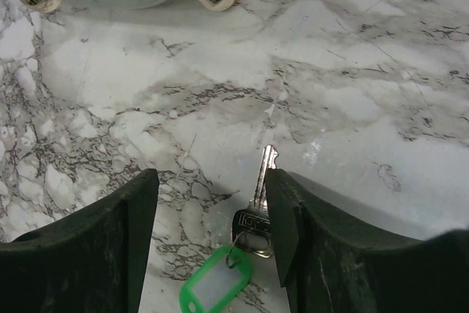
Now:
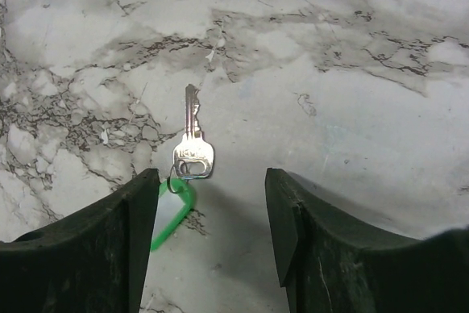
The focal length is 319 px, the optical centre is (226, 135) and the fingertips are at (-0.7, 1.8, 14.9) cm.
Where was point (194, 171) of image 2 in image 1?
[255, 243]
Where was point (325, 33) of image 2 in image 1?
[412, 94]
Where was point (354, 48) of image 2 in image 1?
[449, 115]
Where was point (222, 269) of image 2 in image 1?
out of view
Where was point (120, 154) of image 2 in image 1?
[167, 211]
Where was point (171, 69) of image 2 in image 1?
[224, 121]
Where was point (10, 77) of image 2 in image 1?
[47, 113]
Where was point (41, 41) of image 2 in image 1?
[79, 78]
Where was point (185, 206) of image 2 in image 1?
[243, 278]
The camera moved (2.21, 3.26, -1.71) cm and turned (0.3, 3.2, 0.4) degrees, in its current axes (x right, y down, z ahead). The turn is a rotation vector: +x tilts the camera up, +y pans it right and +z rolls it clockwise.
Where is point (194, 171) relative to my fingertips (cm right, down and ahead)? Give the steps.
Match in image 1: (255, 243)
Lens distortion: small
With the camera's turn undone = (255, 243) rotated by (-0.3, -3.2, -0.4) degrees = (238, 244)
Disparity in y = 244 - 171 = 73 px
Pixels from centre = 244 - 135 = 109 px
Depth = (focal length · move down - pixels from centre · move ahead) / disparity = (319 · 3.26 - 109 · (-1.71)) / 73 = (1039.94 - (-186.39)) / 73 = 1226.33 / 73 = 16.8 cm
Right of the camera = (x - centre x) · depth / focal length = (194 - 226) · 16.8 / 319 = -1.7 cm
Down from the camera = (y - centre y) · depth / focal length = (171 - 135) · 16.8 / 319 = 1.9 cm
From the fingertips = (right, down, depth) - fingertips = (-1.7, 1.9, 16.8) - (-0.7, 1.8, 14.9) = (-1.0, 0.1, 1.9) cm
Would closing now pinch that exact spot? maybe
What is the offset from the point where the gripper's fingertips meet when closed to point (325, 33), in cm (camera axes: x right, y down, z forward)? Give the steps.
Match in image 1: (412, 94)
Lens distortion: small
With the camera's turn undone = (412, 94) rotated by (-0.3, -3.2, -0.4) degrees = (388, 96)
Disparity in x = 388 - 325 = 63 px
Pixels from centre = 388 - 226 = 162 px
Depth = (focal length · move right - pixels from centre · move ahead) / disparity = (319 · 2.21 - 162 · (-1.71)) / 63 = (704.99 - (-277.02)) / 63 = 982.01 / 63 = 15.6 cm
Right of the camera = (x - centre x) · depth / focal length = (325 - 226) · 15.6 / 319 = 4.8 cm
Down from the camera = (y - centre y) · depth / focal length = (33 - 135) · 15.6 / 319 = -5.0 cm
From the fingertips = (right, down, depth) - fingertips = (4.8, -5.0, 15.6) - (-0.7, 1.8, 14.9) = (5.5, -6.8, 0.7) cm
Would closing now pinch that exact spot? no
